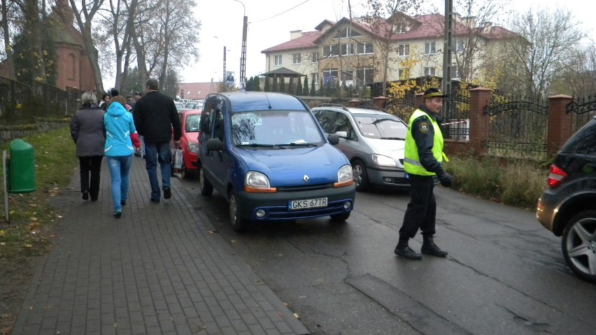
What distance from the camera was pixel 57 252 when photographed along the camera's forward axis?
22.3 ft

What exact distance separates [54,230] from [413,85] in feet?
85.2

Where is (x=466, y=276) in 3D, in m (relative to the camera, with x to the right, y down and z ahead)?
(1.76, 1.13, 6.14)

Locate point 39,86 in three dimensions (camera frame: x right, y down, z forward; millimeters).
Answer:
(-9111, -2860, 20844)

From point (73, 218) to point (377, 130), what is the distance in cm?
652

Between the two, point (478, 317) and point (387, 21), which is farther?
point (387, 21)

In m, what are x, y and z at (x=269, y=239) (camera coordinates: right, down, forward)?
(-0.37, 0.94, 7.70)

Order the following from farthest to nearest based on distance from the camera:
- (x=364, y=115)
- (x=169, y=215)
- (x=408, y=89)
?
(x=408, y=89), (x=364, y=115), (x=169, y=215)

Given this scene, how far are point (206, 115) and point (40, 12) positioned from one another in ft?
40.9

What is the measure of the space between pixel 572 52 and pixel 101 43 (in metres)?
33.7

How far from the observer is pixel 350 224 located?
8.66m

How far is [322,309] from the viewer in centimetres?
518

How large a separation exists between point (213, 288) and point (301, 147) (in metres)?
3.43

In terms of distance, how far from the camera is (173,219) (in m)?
8.79

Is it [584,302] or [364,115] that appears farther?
[364,115]

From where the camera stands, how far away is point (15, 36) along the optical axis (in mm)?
23000

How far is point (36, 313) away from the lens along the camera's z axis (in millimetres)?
4871

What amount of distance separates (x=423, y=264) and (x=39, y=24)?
748 inches

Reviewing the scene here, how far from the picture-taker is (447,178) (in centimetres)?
620

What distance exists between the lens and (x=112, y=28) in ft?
143

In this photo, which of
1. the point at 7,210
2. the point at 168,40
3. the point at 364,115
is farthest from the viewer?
the point at 168,40

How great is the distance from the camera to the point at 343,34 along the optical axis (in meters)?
62.7

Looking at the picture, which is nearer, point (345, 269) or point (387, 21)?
point (345, 269)
